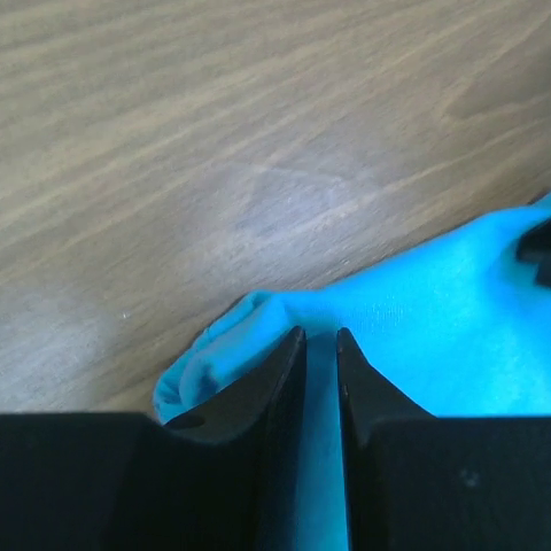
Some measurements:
The side of the gripper that the cloth at (502,344) is on is the right.
Along where the gripper points, the separation between its tips and the cloth at (502,344) is 1.4 centimeters.
